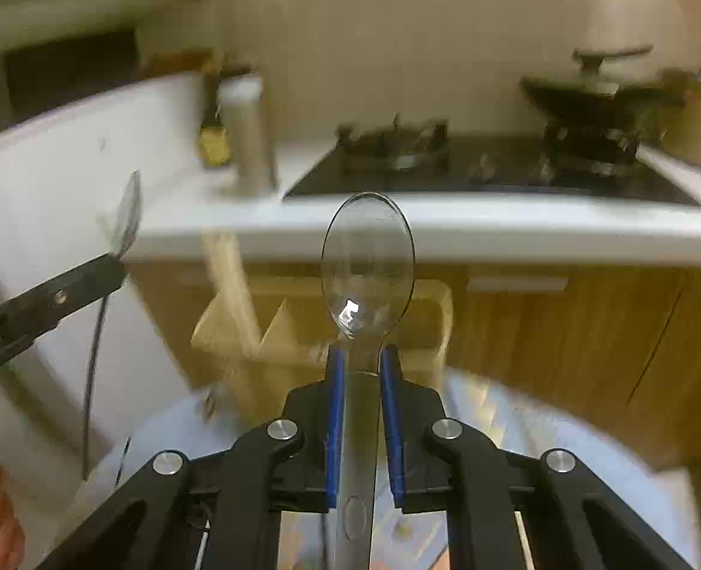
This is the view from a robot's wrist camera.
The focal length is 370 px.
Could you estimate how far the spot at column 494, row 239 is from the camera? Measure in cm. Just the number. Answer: 43.3
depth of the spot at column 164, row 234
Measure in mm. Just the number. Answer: 552
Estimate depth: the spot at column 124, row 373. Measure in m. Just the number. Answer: 0.632
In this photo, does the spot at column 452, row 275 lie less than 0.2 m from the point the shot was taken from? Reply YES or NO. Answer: NO
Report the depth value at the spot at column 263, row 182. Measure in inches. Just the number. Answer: 22.7
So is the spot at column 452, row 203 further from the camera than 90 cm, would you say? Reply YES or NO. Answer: NO
